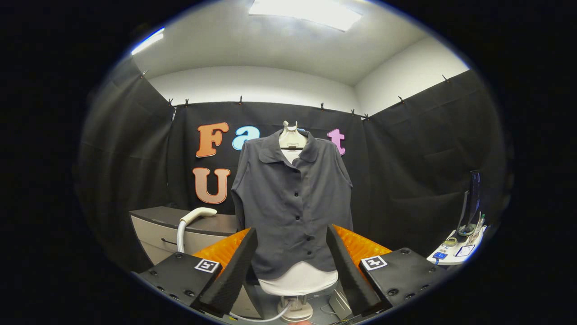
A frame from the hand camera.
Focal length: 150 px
**Question:** Give the depth of the spot at pixel [214, 107] relative to the camera.
(A) 116.3 cm
(B) 30.0 cm
(C) 59.1 cm
**Answer:** A

**Question:** Check which of the spot at pixel [366, 122] and the dark grey shirt at [293, 199] is farther from the camera.
(A) the dark grey shirt at [293, 199]
(B) the spot at pixel [366, 122]
**Answer:** B

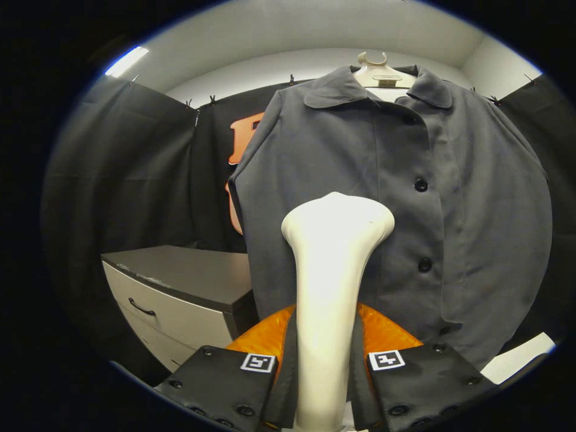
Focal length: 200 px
**Question:** Give the depth of the steamer at [334, 281] relative to the camera.
(A) 6.8 cm
(B) 32.5 cm
(C) 11.5 cm
(D) 19.3 cm
**Answer:** C

**Question:** Check which of the spot at pixel [249, 281] and the spot at pixel [461, 153] is farther from the camera.
(A) the spot at pixel [461, 153]
(B) the spot at pixel [249, 281]
**Answer:** B

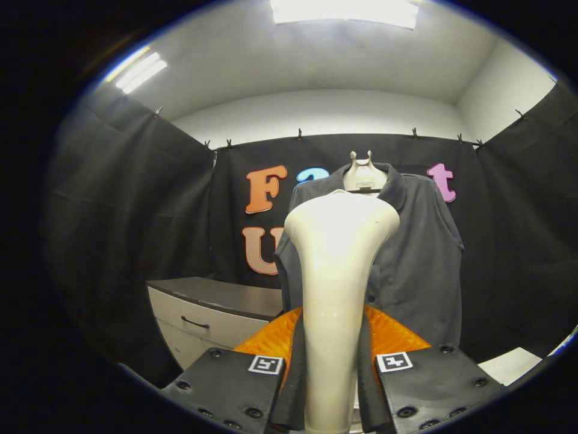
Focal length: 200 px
**Question:** Give the depth of the cream garment steamer at [336, 264] relative to the camera.
(A) 20.0 cm
(B) 4.2 cm
(C) 11.9 cm
(D) 7.0 cm
**Answer:** C

**Question:** Check which of the white cabinet at [207, 313] and the dark grey collared shirt at [417, 253] is farther from the camera.
(A) the dark grey collared shirt
(B) the white cabinet
**Answer:** B

